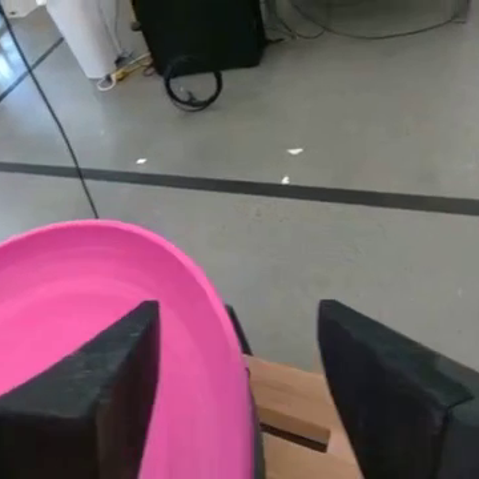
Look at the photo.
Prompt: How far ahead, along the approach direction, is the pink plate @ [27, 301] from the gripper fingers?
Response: Around 83mm.

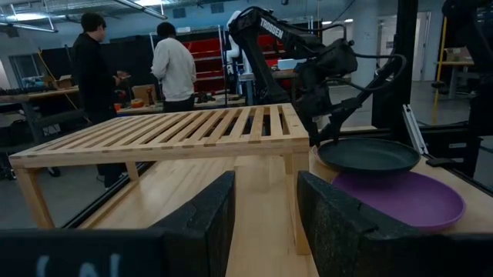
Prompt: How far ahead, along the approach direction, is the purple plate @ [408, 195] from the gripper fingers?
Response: Around 285mm.

